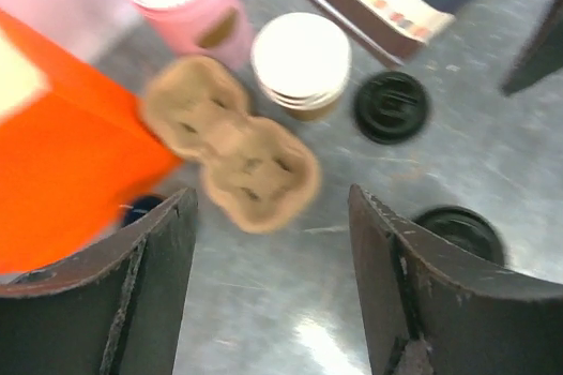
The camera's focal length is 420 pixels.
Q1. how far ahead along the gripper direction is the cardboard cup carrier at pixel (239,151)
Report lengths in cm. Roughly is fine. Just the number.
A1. 19

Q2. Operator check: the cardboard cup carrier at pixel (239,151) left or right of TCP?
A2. left

